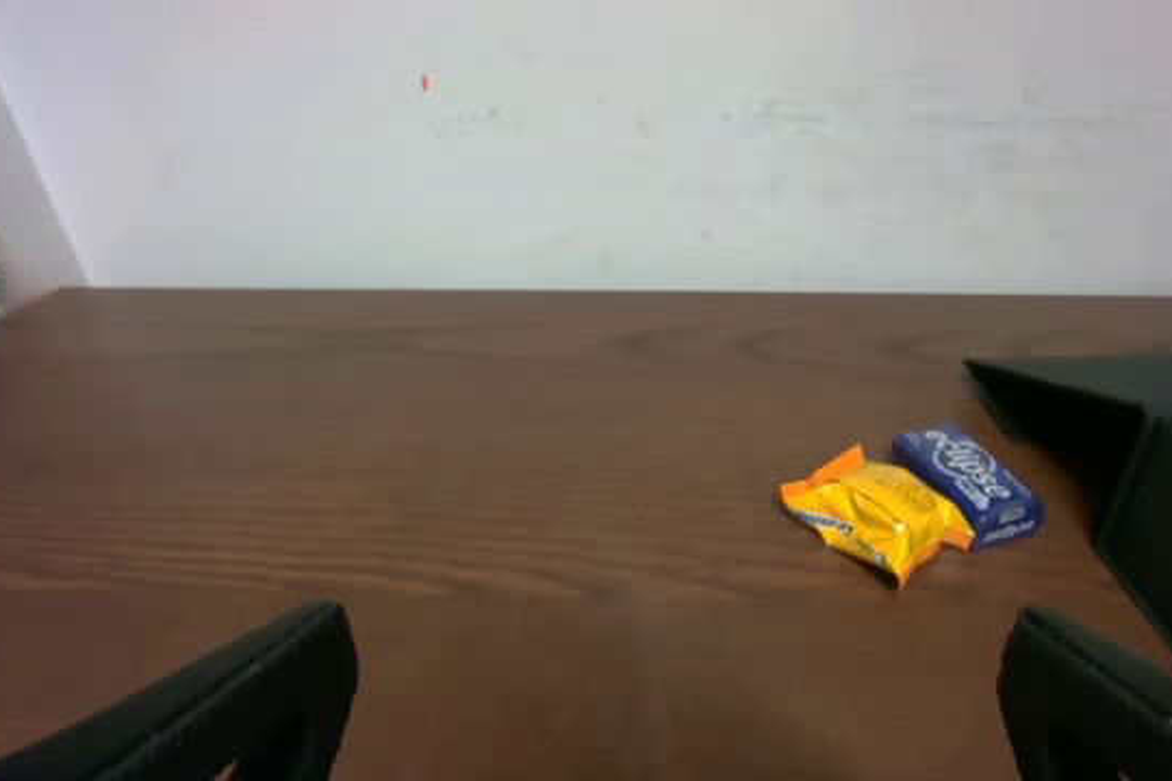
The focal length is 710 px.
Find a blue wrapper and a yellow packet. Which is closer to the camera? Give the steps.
Blue wrapper: pixel (943, 456), depth ≈ 36.8 cm
Yellow packet: pixel (871, 508), depth ≈ 33.2 cm
Depths: 33.2 < 36.8
Closer to the camera: yellow packet
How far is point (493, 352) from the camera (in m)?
0.517
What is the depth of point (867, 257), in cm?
60.0
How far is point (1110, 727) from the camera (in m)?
0.072
